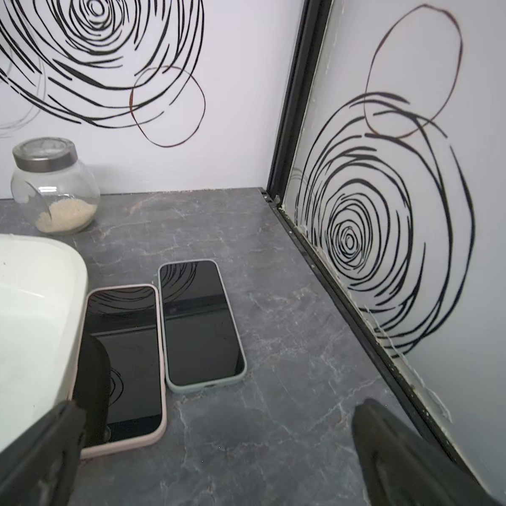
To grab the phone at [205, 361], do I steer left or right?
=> Left.
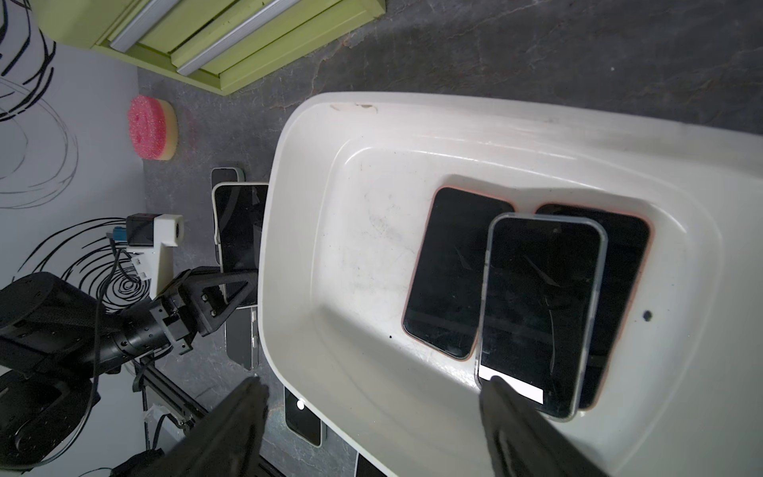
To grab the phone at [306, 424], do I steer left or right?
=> Left.
